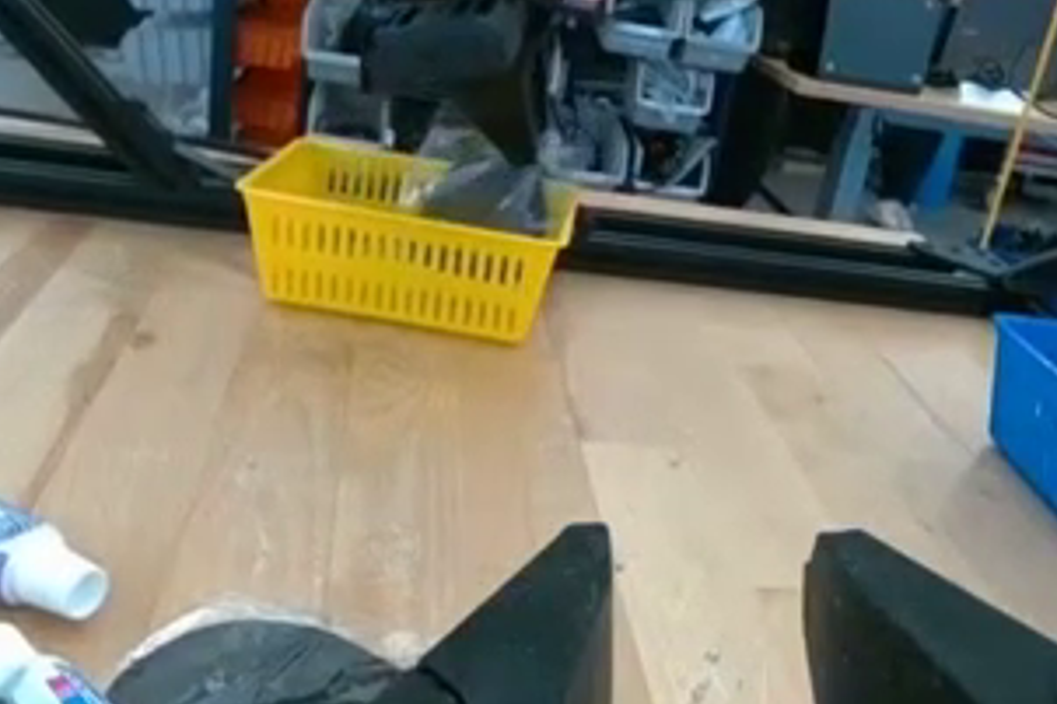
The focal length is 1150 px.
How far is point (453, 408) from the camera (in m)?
0.47
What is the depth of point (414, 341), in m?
0.53
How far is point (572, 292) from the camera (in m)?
0.62
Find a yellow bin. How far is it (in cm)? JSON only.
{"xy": [390, 264], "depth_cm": 52.2}
